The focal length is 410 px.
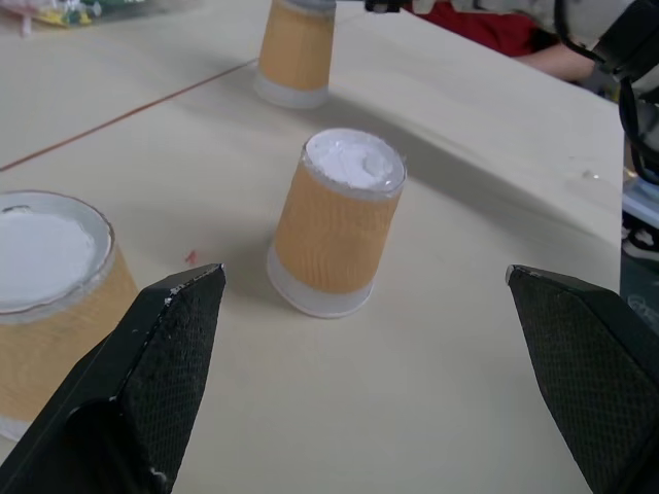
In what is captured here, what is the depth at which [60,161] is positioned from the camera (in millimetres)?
259

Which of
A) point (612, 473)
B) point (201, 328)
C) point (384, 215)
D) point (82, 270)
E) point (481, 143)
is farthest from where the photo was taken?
point (481, 143)

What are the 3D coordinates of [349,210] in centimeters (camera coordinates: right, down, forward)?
(1.0, -1.8, 19.4)

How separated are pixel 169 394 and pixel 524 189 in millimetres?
374

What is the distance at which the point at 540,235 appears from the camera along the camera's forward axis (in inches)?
12.99

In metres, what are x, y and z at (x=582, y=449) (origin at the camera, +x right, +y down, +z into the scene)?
(0.045, 0.036, 0.071)

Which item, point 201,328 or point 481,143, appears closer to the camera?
point 201,328

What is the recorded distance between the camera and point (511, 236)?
319 mm

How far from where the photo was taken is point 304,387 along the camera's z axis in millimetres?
201

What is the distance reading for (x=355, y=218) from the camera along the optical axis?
0.20 m

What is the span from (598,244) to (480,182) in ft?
0.36

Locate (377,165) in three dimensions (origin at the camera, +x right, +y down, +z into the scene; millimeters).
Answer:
(24, -41, 200)

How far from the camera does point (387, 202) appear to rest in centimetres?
19.6

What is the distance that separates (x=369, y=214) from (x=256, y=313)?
0.270ft

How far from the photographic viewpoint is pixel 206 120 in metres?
0.33

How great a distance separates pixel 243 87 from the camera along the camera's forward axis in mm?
372

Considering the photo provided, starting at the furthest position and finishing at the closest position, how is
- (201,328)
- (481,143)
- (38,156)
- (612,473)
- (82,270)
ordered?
(481,143) > (38,156) > (82,270) > (201,328) > (612,473)

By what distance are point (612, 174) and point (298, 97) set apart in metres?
0.35

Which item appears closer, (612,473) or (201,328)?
(612,473)

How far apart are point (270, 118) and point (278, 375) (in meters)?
0.23

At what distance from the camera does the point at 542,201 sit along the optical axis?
0.36m

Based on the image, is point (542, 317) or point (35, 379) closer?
point (542, 317)

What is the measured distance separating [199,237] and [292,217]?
0.239 ft
